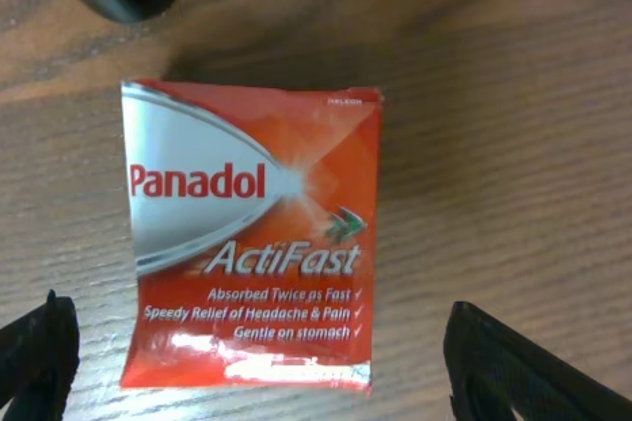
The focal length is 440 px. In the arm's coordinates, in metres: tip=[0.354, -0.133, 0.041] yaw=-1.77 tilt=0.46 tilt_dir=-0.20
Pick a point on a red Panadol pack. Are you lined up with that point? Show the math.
Red Panadol pack: pixel (254, 158)
Spot straight below the gripper: (260, 312)
Error right in the picture ~ -0.002 m
Error up in the picture ~ 0.039 m
Picture right, in the arm's axes = (cos(yaw), sin(yaw)) = (cos(-1.77), sin(-1.77)) = (-0.198, -0.980)
Picture up, in the arm's axes = (-sin(yaw), cos(yaw)) = (0.980, -0.198)
Move = error right * picture right + error up * picture up = -0.002 * (-0.198, -0.980) + 0.039 * (0.980, -0.198) = (0.039, -0.006) m
Goal = tip + move = (0.354, -0.133) + (0.039, -0.006) = (0.393, -0.139) m
Distance to move = sqrt(0.039**2 + (-0.006)**2) = 0.039 m
Lined up (within 0.02 m)? 0.039 >= 0.02, so no
